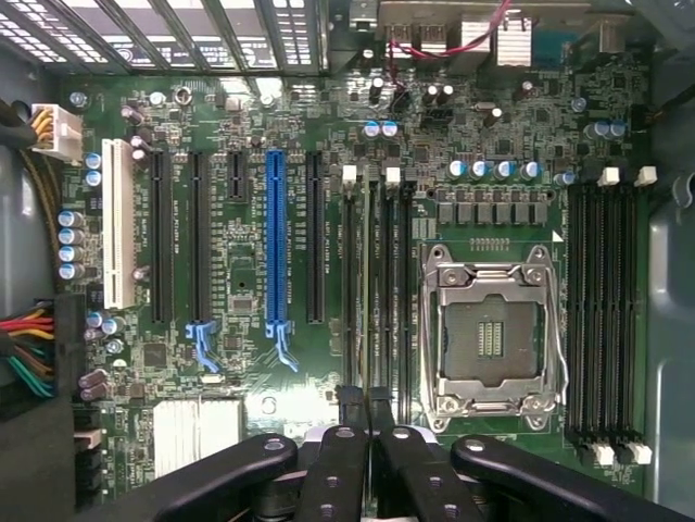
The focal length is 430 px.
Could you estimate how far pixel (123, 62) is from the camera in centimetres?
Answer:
21.6 centimetres
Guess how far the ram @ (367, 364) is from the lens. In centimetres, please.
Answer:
23.1 centimetres
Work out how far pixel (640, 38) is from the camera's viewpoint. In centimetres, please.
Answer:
23.2 centimetres
